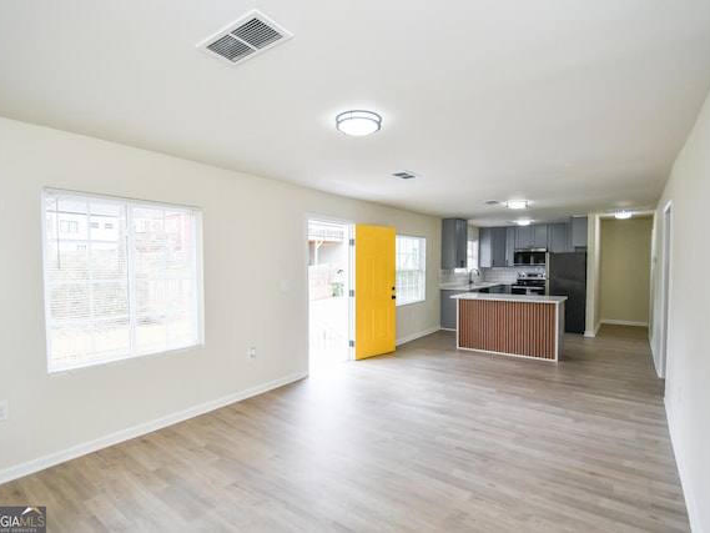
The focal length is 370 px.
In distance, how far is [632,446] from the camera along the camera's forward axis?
2.92m

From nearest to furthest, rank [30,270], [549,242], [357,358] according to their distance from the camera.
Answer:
[30,270]
[357,358]
[549,242]

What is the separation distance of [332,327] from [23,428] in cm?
520

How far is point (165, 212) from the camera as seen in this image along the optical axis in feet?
11.5

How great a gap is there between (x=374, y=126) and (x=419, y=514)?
7.88ft

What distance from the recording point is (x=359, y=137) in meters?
2.89

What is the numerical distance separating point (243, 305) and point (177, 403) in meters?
1.13

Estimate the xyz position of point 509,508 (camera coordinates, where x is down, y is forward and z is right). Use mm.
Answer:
(1455, 2195, 933)

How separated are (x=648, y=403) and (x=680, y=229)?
199 centimetres

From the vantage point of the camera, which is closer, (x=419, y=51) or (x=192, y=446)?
(x=419, y=51)

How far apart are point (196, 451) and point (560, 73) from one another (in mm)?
3541

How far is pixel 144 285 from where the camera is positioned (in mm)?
3357

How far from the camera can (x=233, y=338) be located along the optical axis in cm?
400

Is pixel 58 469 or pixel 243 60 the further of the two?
pixel 58 469

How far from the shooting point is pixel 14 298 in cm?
263

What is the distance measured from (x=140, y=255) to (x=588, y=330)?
771 centimetres

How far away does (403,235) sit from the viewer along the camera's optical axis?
22.6ft

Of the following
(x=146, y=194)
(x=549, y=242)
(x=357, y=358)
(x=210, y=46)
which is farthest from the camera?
(x=549, y=242)

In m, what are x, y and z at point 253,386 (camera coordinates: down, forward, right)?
(1.35, 4.20, -1.13)

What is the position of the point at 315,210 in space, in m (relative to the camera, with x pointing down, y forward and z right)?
(-0.75, 4.95, -0.52)

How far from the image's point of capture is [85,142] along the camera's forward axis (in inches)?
116

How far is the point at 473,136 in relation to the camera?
112 inches

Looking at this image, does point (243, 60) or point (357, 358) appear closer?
point (243, 60)
